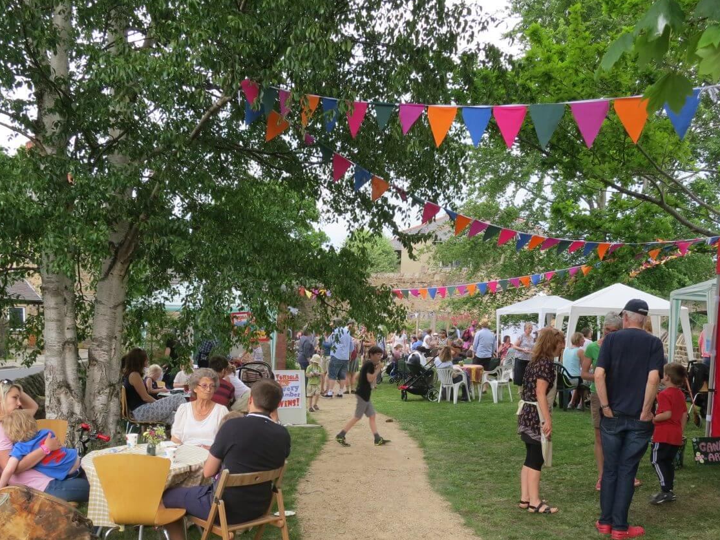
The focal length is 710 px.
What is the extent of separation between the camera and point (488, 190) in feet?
81.5

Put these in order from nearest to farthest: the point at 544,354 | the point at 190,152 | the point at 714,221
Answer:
the point at 544,354, the point at 190,152, the point at 714,221

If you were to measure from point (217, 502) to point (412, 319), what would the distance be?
112 ft

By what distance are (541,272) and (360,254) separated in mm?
15290

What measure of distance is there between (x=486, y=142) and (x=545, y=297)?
6735mm

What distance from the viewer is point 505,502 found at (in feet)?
20.2

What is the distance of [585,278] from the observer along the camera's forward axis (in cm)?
1890

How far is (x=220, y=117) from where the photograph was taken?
25.0 feet

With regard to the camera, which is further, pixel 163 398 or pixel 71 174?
pixel 163 398

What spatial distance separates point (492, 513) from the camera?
5843 millimetres

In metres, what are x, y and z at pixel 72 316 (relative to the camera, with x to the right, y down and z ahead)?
(-2.89, 0.46, 7.14)

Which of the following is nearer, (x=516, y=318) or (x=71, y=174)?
(x=71, y=174)

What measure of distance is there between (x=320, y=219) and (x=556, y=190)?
48.2 feet

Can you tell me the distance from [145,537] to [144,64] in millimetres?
3671

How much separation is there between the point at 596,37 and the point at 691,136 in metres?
6.80

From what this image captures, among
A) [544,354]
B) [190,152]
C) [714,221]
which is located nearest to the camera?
[544,354]

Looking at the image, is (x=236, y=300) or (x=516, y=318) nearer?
(x=236, y=300)

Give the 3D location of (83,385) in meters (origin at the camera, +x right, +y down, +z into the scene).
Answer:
(-2.99, 1.25, 7.69)

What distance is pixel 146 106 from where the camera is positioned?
648 centimetres

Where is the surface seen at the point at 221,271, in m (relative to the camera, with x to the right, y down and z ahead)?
(-1.23, 0.01, 6.30)

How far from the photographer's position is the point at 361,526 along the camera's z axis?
5548 mm

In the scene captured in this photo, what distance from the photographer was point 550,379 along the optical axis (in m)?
5.54

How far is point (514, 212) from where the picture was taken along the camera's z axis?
24.2 m
